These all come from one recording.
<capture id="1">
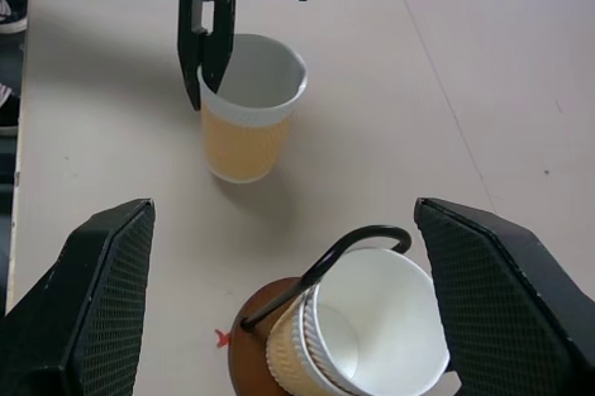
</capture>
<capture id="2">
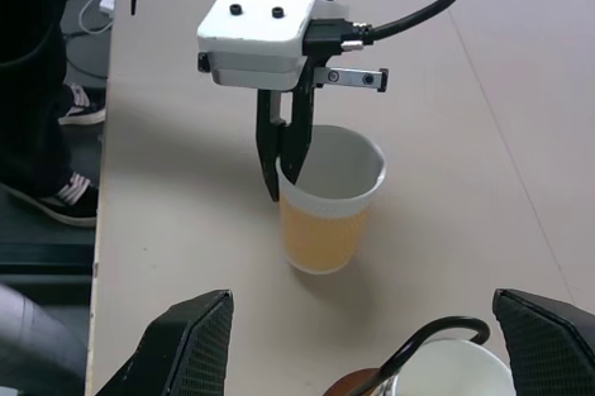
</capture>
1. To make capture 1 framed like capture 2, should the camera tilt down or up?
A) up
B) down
A
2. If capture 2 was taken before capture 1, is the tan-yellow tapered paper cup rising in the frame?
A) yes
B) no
A
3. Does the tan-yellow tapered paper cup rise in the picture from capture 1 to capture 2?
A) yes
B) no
B
